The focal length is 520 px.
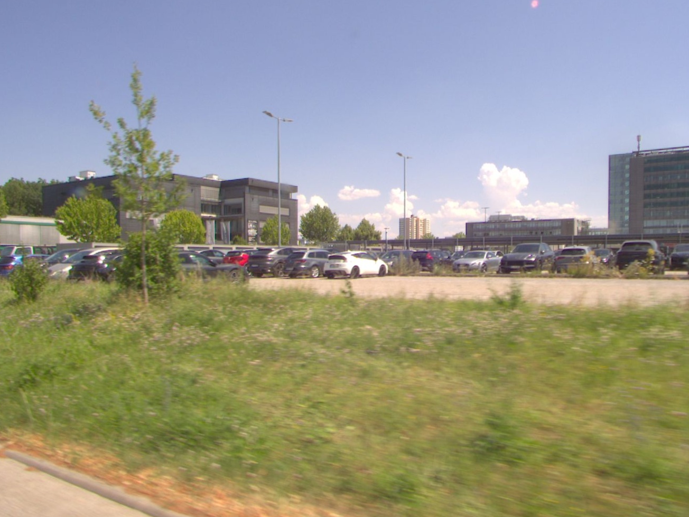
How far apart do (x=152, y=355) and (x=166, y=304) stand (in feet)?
10.5

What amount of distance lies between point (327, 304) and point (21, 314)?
288 inches

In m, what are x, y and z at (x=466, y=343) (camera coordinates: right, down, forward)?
(1.61, 1.08, 6.64)

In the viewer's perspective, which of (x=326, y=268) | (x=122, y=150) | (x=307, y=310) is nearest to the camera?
(x=307, y=310)

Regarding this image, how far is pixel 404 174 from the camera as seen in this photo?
49079 millimetres

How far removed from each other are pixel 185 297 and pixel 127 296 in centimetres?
115

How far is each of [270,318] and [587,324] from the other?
5.06 metres

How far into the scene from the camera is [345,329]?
27.0 ft

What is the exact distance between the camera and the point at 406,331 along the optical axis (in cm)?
687

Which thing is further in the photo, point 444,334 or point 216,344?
point 216,344

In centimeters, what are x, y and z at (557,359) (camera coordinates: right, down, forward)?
(256, 117, 598)

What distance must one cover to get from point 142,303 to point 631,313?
27.2ft

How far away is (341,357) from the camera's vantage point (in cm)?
689

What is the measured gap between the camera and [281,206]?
3569cm

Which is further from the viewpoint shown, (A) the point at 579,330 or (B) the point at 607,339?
(A) the point at 579,330

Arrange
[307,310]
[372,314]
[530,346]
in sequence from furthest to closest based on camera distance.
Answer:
[307,310], [372,314], [530,346]

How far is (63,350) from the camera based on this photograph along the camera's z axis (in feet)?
24.2

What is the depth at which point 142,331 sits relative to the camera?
9018 millimetres

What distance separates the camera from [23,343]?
362 inches

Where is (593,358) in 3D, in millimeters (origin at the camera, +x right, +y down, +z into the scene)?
(2958, 1143, 5874)

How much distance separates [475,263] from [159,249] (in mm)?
19528

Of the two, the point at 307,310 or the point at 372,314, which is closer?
the point at 372,314

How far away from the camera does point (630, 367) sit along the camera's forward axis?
545 cm
